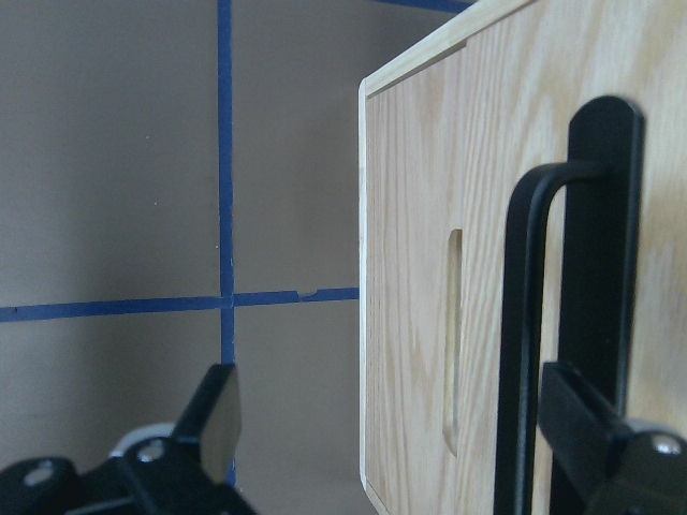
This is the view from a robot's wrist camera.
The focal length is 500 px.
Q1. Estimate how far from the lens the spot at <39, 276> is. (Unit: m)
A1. 0.341 meters

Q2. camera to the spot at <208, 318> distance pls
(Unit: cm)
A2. 38.1 centimeters

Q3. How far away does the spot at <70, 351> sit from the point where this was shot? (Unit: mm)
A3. 352 millimeters

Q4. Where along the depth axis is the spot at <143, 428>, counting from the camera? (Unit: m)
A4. 0.372 meters

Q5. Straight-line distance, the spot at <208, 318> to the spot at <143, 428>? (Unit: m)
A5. 0.094 meters

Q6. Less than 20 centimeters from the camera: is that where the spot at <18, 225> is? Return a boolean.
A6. False

